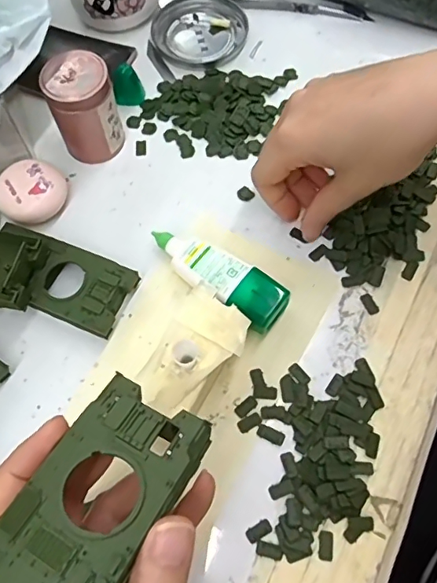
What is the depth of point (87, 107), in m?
0.33
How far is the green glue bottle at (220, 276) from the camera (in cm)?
31.9
